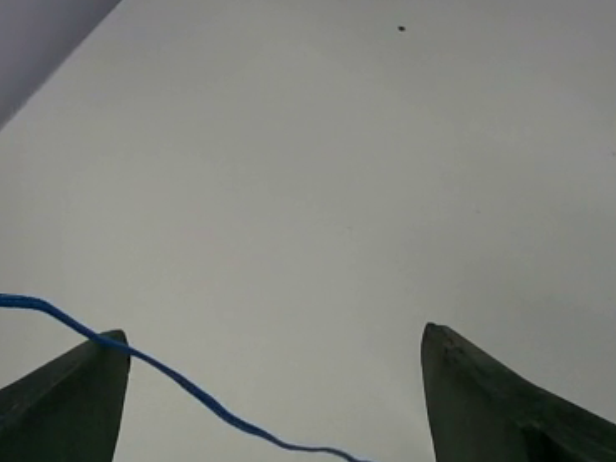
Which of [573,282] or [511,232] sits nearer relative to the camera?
[573,282]

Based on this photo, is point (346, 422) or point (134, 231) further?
point (134, 231)

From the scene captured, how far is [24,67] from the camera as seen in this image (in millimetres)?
620

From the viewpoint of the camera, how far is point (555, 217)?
284 millimetres

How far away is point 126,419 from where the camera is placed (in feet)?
1.125

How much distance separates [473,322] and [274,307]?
4.02 inches

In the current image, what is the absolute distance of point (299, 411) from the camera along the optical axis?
0.296m

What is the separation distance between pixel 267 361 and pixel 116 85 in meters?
0.295

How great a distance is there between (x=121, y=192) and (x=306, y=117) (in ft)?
0.462

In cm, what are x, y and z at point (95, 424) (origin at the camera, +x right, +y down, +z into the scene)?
(-4.0, 3.7, 12.3)

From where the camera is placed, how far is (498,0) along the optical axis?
36.3 cm

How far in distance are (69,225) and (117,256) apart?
6.4cm

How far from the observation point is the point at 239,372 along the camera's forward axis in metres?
0.323

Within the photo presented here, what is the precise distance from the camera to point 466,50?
356 mm

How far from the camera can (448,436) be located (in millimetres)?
123

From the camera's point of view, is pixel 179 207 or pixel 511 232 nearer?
pixel 511 232

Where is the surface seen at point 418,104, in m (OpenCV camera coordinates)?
(0.058, -0.067, 0.354)
